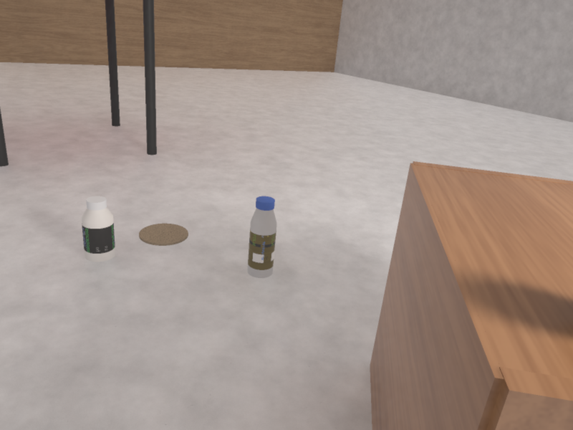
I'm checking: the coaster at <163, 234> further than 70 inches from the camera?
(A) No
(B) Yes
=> A
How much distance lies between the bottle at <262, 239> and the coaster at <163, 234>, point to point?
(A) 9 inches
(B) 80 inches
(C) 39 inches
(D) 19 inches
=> A
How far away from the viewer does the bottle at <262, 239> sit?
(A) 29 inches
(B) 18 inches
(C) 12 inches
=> A
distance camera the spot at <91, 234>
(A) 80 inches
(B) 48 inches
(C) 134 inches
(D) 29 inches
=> D
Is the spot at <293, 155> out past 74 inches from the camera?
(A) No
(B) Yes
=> A
